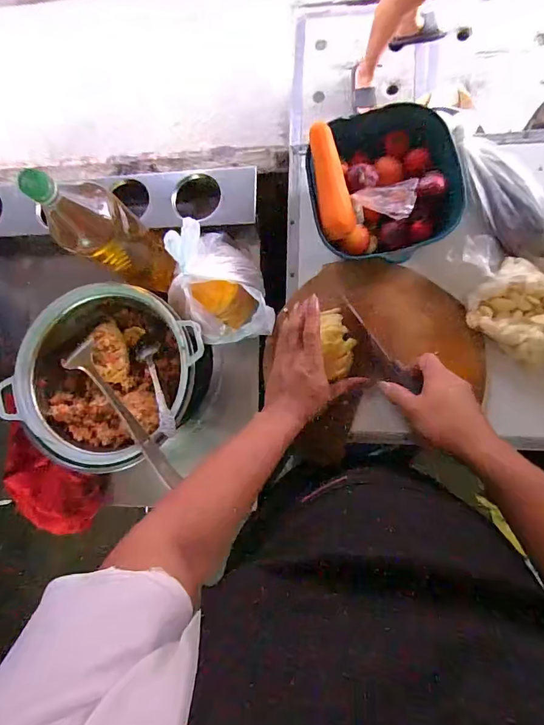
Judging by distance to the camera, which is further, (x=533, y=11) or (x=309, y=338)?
(x=533, y=11)

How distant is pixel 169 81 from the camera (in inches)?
81.79

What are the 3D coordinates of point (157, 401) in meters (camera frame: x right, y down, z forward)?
(-0.166, 0.057, 0.598)

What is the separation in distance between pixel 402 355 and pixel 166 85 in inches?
84.54

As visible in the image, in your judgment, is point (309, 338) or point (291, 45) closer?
point (309, 338)

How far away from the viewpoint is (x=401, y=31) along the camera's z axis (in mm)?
1733

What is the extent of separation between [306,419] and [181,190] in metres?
0.440

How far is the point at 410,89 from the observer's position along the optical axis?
75.13 inches

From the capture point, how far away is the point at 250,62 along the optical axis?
2.050 metres

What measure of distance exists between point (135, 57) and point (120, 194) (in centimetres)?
188.3

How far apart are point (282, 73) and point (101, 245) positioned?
197.7cm

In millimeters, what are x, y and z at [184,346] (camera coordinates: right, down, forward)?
(-129, -24, 604)

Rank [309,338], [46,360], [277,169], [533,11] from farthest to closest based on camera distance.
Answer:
[533,11]
[277,169]
[46,360]
[309,338]

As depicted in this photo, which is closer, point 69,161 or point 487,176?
point 487,176

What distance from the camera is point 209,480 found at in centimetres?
43.2

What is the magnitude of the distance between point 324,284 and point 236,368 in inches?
8.10

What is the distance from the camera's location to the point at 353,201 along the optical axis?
60.1 cm

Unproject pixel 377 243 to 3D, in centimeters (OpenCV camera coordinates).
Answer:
(16.4, -18.5, 64.1)

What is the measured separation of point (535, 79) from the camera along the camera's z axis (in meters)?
1.895

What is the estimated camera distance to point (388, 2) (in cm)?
145.9

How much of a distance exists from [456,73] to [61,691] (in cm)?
261.0

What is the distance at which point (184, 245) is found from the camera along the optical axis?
568 mm

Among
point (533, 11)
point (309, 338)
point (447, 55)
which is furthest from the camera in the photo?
point (447, 55)
